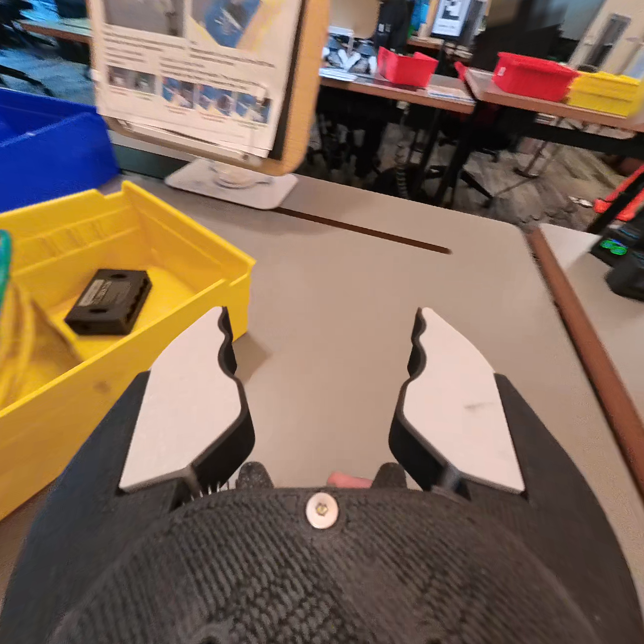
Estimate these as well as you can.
Prompt: How far does the camera sit from the spot at (139, 161)?
1: 31 cm 2: 56 cm
Response: 2

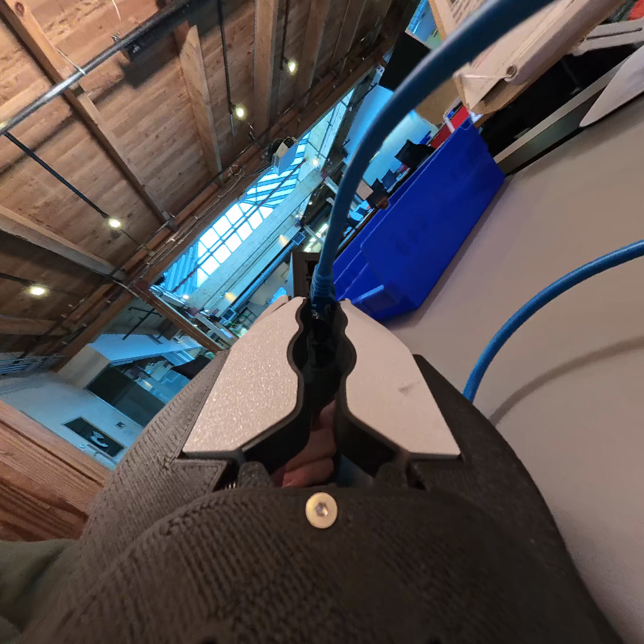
Prompt: How far does the camera sit from the spot at (620, 642)?
1: 8 cm 2: 4 cm
Response: 2

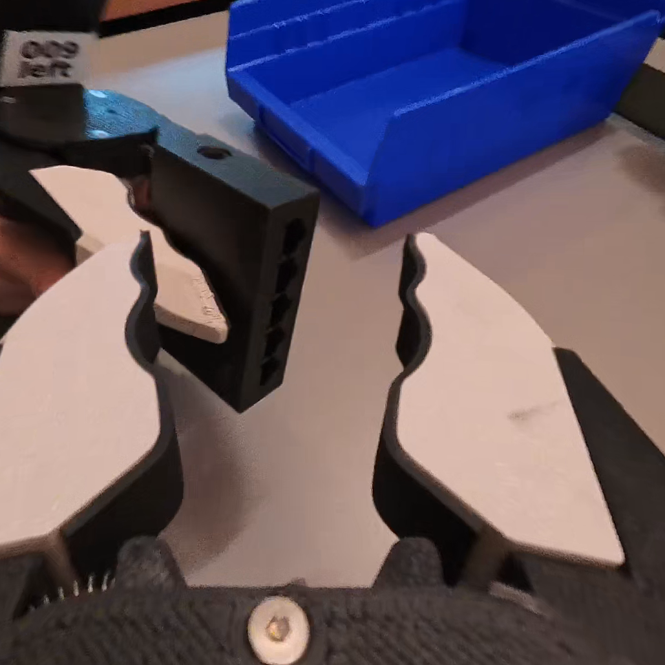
Prompt: How far does the camera sit from the spot at (61, 295)?
1: 10 cm 2: 46 cm 3: 4 cm 4: 21 cm
Response: 1

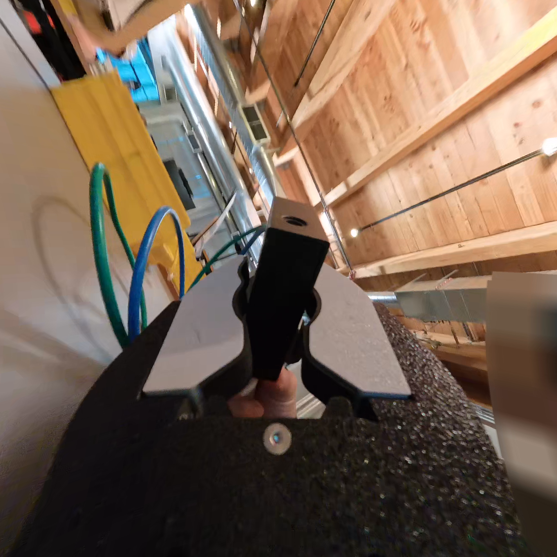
Prompt: How far does the camera sit from the spot at (326, 288)?
1: 10 cm 2: 27 cm 3: 44 cm 4: 16 cm
Response: 1

